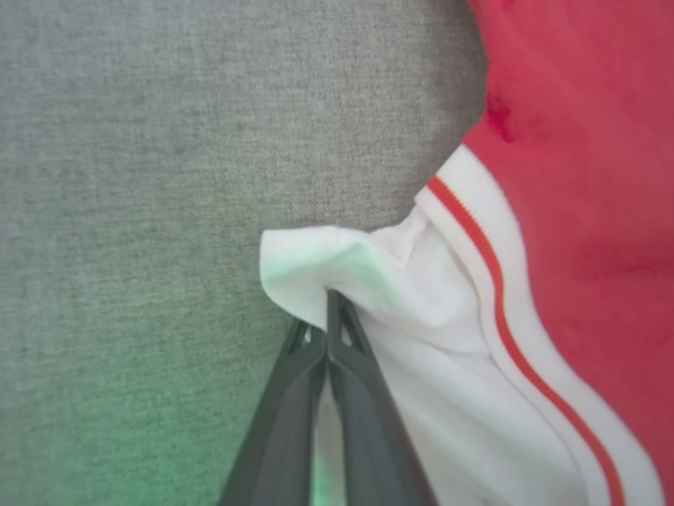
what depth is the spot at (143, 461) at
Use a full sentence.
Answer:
The spot at (143, 461) sits 0.096 meters from the camera.
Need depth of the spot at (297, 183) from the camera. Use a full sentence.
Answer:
The spot at (297, 183) has a depth from the camera of 0.100 meters.
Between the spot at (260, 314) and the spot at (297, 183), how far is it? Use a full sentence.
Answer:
A straight line from the spot at (297, 183) to the spot at (260, 314) would be 0.039 meters long.
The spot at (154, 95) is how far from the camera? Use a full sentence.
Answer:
The camera is separated from the spot at (154, 95) by 0.095 meters.
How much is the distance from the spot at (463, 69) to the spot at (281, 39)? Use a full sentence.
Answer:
A string stretched from the spot at (463, 69) to the spot at (281, 39) would measure 0.057 meters.
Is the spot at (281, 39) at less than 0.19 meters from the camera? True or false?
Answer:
true
